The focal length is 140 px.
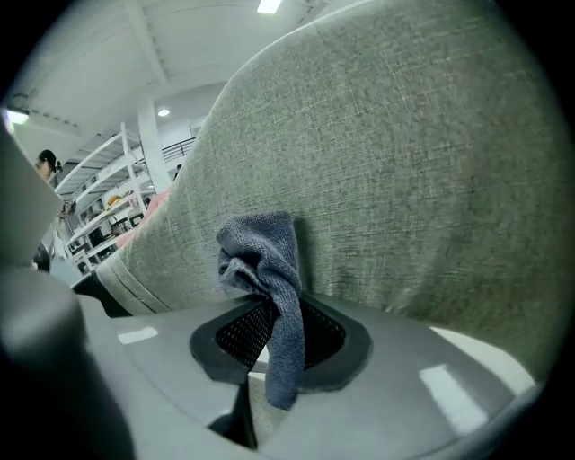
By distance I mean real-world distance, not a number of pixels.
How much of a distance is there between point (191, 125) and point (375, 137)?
31.489ft

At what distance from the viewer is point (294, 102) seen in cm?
7.6

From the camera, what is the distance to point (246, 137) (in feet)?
0.316

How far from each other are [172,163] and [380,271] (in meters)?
8.669

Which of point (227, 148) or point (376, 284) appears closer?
point (376, 284)

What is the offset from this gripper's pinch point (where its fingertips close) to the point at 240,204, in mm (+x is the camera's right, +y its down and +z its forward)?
(-30, -71, 3)

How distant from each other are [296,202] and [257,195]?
0.105ft

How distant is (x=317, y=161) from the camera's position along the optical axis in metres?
0.082

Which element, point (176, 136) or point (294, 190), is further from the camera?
point (176, 136)

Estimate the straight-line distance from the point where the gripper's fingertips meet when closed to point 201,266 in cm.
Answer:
8.7

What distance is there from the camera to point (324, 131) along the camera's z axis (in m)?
0.075

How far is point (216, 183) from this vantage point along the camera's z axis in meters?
0.110

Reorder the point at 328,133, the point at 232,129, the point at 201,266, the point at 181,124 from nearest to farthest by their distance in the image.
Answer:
1. the point at 328,133
2. the point at 232,129
3. the point at 201,266
4. the point at 181,124

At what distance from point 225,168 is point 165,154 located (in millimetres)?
8706

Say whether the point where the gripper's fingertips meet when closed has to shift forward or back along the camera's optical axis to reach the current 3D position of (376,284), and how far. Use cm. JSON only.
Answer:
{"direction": "back", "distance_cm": 2.5}

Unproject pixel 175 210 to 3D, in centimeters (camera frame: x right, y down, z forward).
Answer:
(-10.9, -1.5, 11.4)

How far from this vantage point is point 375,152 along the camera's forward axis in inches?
2.59

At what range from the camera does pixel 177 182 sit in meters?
0.113

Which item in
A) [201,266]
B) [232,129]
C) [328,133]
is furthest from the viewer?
[201,266]

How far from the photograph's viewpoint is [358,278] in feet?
0.285

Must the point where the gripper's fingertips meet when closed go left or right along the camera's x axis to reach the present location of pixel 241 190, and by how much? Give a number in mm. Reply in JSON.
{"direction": "left", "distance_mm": 29}

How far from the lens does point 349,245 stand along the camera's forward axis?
86 mm

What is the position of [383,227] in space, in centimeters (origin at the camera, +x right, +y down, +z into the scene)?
(6.1, 0.1, 7.4)

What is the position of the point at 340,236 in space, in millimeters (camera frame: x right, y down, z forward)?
(37, 8, 88)

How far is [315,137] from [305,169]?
0.88 inches

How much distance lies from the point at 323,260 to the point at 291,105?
11.6 cm

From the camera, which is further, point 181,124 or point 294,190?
point 181,124
